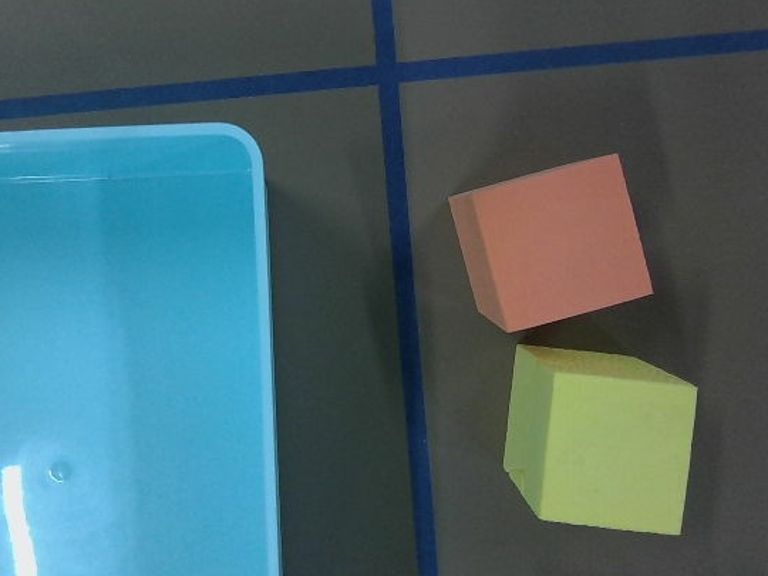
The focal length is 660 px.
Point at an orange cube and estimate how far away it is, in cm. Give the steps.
Location: (551, 248)
Edge pixels: (532, 174), (570, 316)
Apparent size = √((570 − 532)² + (316 − 174)²) = 147 px
True size ≈ 6.2 cm
Depth = focal length × true size / apparent size = 660 × 6.2 / 147 = 27.8 cm
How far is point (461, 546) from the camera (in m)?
0.340
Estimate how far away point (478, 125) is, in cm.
32.9
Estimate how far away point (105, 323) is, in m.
0.338
